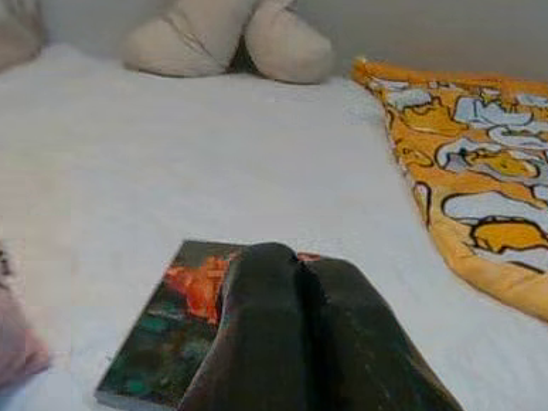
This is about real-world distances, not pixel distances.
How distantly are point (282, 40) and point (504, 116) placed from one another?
0.49 meters

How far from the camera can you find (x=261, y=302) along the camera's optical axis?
0.240ft

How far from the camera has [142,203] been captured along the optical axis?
0.63m

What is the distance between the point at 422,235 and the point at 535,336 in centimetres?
17.6

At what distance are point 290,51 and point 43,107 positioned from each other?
56.5 centimetres

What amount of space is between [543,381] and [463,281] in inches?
5.15

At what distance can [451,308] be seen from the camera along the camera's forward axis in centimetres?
49.2

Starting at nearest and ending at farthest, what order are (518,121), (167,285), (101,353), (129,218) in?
(101,353) → (167,285) → (129,218) → (518,121)

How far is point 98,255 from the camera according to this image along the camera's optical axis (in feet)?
1.68

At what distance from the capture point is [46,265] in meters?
0.49

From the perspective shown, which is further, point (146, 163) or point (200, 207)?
point (146, 163)

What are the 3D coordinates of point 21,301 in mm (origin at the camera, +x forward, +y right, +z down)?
(437, -198, 75)

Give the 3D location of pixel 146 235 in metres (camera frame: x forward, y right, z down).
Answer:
(0.558, -0.126, 0.031)

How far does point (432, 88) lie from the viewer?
4.333 ft

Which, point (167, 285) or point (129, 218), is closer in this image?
point (167, 285)

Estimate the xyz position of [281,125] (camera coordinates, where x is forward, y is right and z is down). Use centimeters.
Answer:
(97.1, 1.0, -13.2)

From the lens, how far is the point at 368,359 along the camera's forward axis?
65 millimetres

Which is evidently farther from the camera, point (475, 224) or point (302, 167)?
point (302, 167)

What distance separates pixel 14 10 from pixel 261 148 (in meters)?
0.82

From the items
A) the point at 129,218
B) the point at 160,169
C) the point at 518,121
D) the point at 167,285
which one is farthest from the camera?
the point at 518,121

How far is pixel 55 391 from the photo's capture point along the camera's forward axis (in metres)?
0.36

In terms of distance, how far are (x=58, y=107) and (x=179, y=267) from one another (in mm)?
581

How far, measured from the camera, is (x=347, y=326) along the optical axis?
2.80 inches
